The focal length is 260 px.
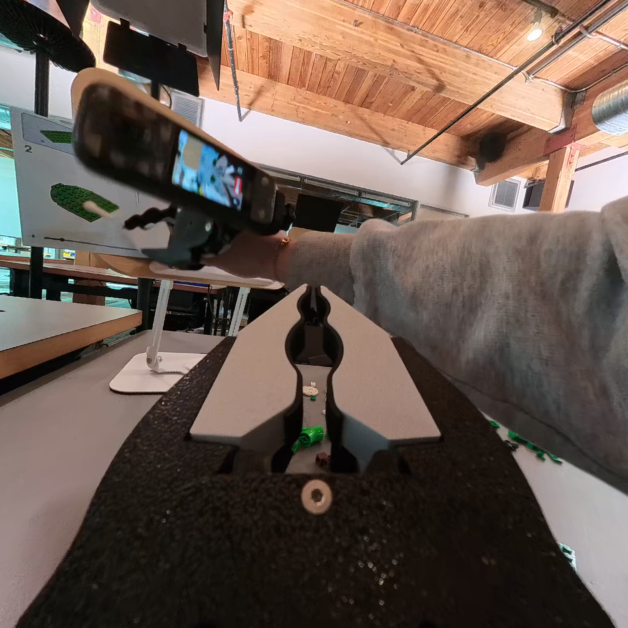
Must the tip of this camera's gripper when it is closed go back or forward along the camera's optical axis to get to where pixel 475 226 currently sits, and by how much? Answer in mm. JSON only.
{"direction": "forward", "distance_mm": 28}

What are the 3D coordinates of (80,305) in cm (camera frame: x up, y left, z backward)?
(1.8, 51.3, -57.9)

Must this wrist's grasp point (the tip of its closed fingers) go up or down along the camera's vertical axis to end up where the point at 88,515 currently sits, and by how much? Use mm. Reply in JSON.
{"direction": "down", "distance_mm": 54}

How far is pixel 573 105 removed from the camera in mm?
3011

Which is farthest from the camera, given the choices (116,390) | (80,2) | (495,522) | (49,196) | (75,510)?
(80,2)

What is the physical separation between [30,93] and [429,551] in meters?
4.989

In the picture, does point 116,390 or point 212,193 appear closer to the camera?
point 212,193

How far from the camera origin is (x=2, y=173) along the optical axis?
3.265 metres

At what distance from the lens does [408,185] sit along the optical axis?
4138 millimetres

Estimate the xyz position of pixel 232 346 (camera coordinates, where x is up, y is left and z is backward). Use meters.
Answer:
(-0.011, 0.028, -0.091)

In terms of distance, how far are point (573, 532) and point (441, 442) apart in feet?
0.919

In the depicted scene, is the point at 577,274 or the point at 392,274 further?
the point at 392,274

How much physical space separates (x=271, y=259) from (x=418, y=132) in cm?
484.1

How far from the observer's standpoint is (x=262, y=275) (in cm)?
25.5

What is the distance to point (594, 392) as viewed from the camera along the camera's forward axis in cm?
13.1

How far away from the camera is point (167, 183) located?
149 mm

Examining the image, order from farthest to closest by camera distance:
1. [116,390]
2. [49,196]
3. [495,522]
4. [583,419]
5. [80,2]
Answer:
1. [80,2]
2. [116,390]
3. [49,196]
4. [583,419]
5. [495,522]

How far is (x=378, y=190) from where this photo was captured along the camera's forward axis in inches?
159.75

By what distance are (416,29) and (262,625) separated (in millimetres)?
3844

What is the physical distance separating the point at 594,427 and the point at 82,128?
0.951 ft

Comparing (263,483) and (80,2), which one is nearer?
(263,483)

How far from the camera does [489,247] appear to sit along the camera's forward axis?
0.547ft

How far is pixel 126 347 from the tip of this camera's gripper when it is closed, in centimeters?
49.4

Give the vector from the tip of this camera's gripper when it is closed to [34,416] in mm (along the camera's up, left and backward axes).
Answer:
(-116, 273, -105)

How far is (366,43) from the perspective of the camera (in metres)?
2.500

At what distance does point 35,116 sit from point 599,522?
62.9cm

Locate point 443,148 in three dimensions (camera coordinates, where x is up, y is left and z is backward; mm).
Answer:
(2553, -1998, -4060)
